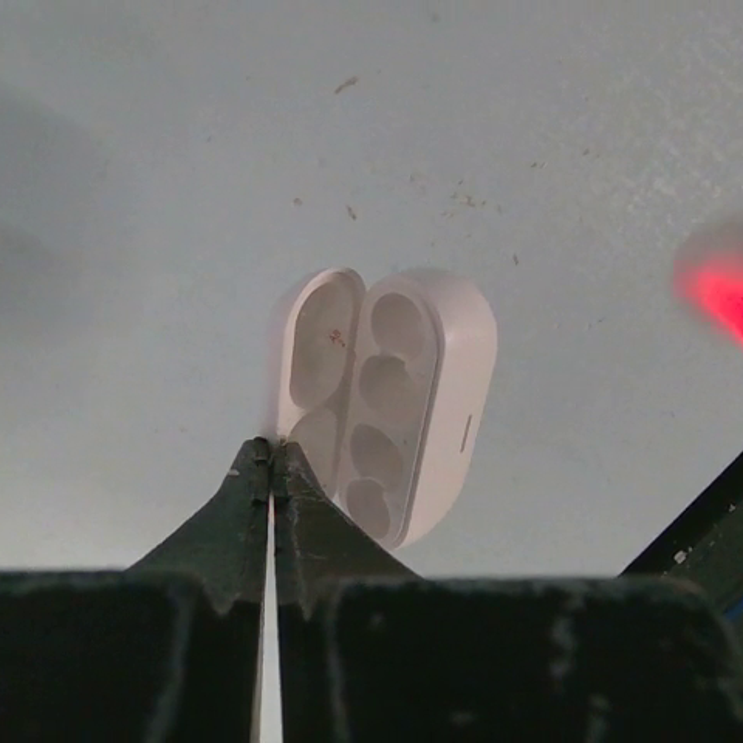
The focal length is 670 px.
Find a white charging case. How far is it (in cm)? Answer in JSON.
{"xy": [384, 352], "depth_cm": 13.5}
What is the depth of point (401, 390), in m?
0.135
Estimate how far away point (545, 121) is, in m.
0.208
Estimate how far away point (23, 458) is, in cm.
23.0
